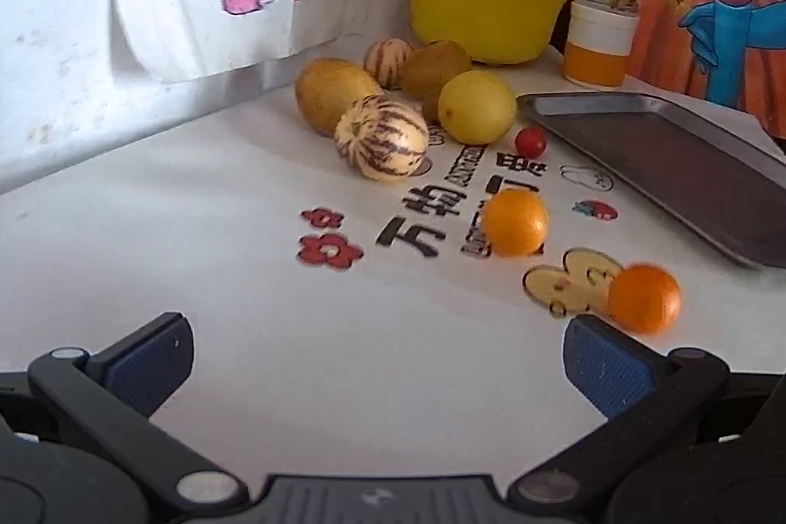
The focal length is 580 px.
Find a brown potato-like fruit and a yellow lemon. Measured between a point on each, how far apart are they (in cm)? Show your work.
Brown potato-like fruit: at (336, 92), depth ≈ 36.5 cm
Yellow lemon: at (478, 107), depth ≈ 39.2 cm
Offset across the image ≈ 9.4 cm
Depth offset = 39.2 - 36.5 = 2.7 cm
Distance = √(offset across the image² + depth offset²) = √(9.4² + 2.7²) = 9.8 cm
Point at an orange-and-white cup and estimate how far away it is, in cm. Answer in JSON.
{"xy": [599, 45], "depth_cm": 59.9}
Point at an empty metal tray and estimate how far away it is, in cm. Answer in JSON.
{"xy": [696, 175], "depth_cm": 41.3}
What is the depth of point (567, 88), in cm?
60.5
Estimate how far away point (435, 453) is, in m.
0.168
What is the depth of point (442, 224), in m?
0.302
